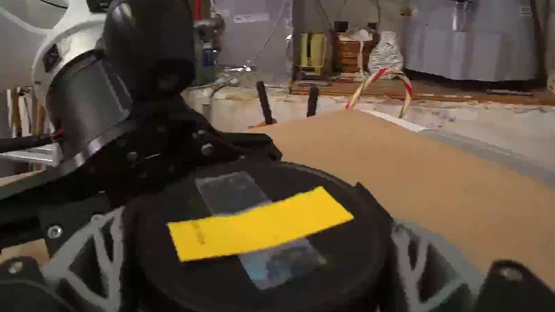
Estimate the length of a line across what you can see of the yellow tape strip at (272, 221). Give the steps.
Real size ~ 4.9 cm
Edges: (174, 246), (342, 205)
Size in the image = sqrt((342 - 174)**2 + (246 - 205)**2) = 173 px
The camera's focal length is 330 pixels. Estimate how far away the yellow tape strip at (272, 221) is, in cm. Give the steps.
Distance from the camera = focal length * real size / size in the image = 330 * 4.9 / 173 = 9.3 cm
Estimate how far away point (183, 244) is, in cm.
8.5
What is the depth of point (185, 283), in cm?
7.3
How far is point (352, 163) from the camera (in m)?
0.31
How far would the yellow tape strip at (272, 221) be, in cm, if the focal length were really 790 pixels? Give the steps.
Distance from the camera = focal length * real size / size in the image = 790 * 4.9 / 173 = 22.4 cm
